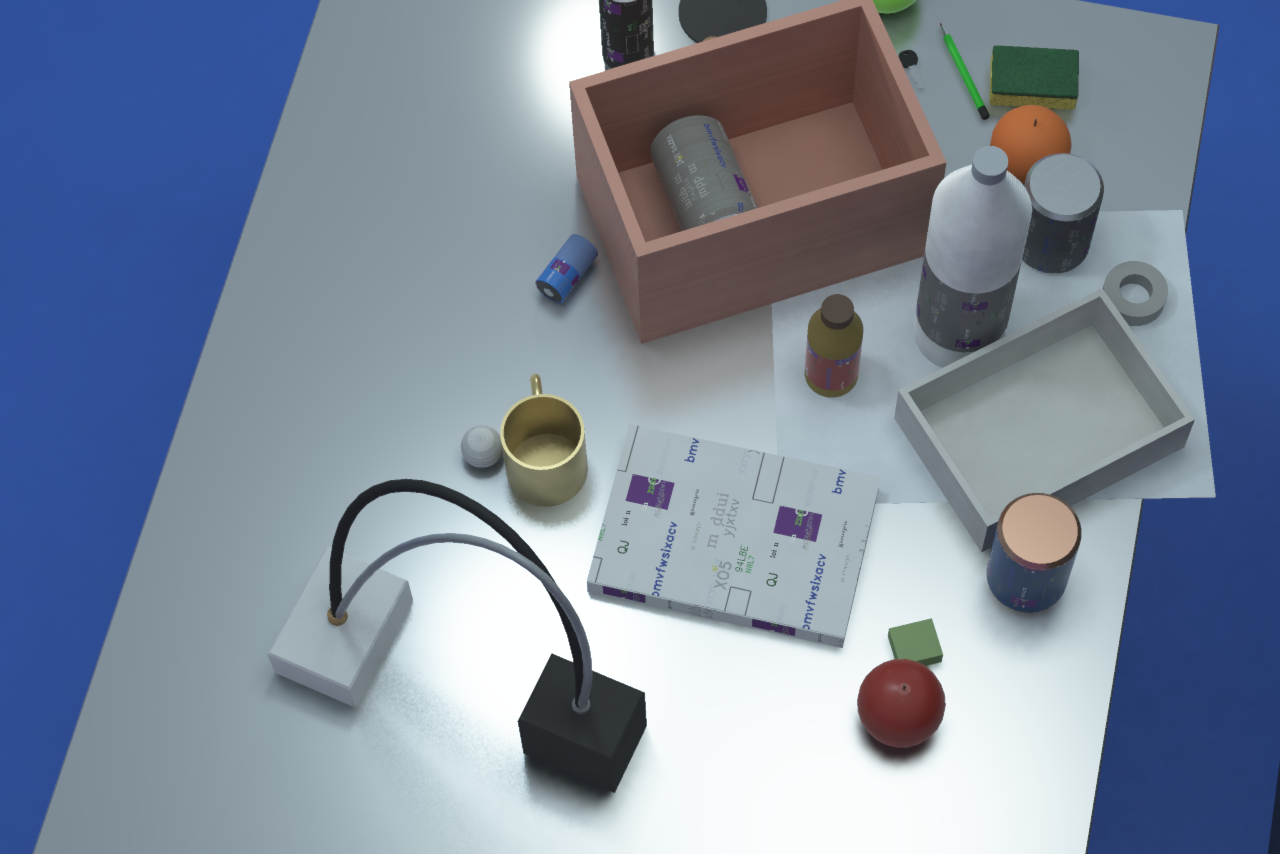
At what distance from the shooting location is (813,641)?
2407 mm

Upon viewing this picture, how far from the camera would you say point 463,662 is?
2407 mm

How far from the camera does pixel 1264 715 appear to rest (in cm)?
313.6

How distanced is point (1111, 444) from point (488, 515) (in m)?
0.648

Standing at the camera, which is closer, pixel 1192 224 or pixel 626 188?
pixel 626 188

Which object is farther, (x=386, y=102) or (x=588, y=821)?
(x=386, y=102)

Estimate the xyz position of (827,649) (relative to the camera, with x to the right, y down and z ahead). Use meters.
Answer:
(0.170, 0.202, 2.404)

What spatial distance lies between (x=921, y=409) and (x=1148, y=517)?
2.757 feet

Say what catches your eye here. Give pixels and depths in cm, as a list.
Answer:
- bin [1043,414]: 249.9 cm
- jar [700,172]: 251.6 cm

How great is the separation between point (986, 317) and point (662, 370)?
1.041ft

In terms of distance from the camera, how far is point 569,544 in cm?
245.5

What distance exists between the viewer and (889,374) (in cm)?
252.4

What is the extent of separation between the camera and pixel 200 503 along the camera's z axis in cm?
248.2

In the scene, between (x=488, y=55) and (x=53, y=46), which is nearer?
(x=488, y=55)

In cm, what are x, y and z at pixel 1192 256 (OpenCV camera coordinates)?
(71.2, -22.0, 340.9)

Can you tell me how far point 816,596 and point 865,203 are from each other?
1.203 ft

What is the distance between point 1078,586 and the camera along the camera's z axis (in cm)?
242.6

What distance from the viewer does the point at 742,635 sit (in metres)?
2.412
